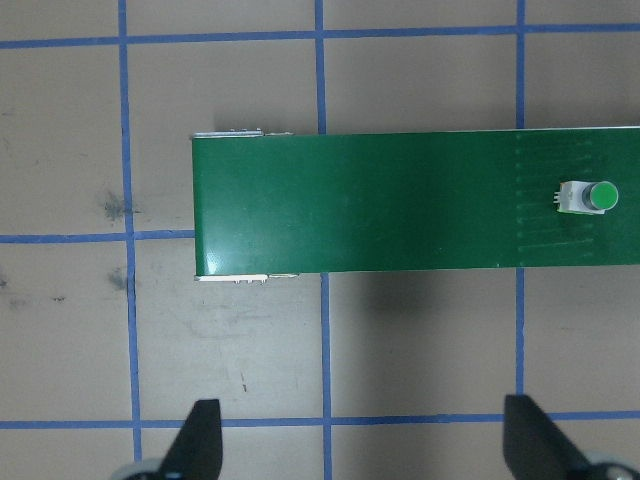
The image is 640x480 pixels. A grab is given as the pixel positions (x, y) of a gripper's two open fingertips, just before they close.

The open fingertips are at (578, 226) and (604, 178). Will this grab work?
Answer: Yes

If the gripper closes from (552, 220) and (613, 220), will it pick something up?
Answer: No

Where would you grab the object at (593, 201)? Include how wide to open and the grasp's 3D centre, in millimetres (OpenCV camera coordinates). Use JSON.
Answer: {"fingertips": [[571, 162], [591, 232]], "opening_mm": 77, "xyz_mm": [271, -42, 489]}

